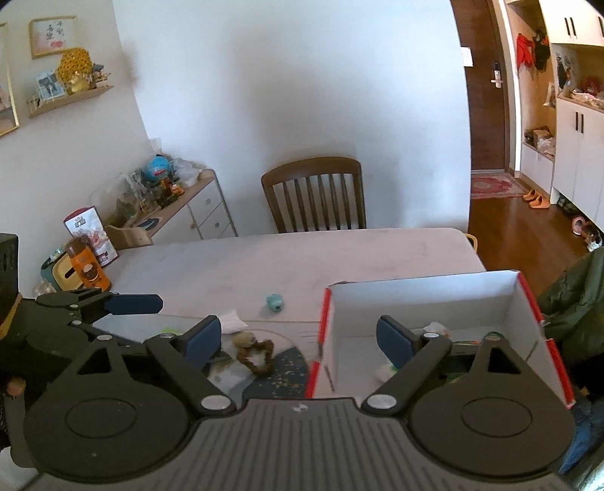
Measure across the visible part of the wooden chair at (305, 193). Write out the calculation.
Real span ≈ 43.8 cm
Edge pixels: (265, 196), (363, 191)
Apparent span = √((363 - 265)² + (196 - 191)²) = 98 px
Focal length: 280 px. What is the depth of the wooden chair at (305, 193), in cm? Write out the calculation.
Distance from the camera = focal length × real span / apparent span = 280 × 43.8 / 98 = 125.1 cm
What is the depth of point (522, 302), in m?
0.285
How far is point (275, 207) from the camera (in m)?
1.301
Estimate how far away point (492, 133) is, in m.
2.240
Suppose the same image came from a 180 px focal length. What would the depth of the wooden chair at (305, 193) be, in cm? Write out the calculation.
Distance from the camera = focal length × real span / apparent span = 180 × 43.8 / 98 = 80.4 cm
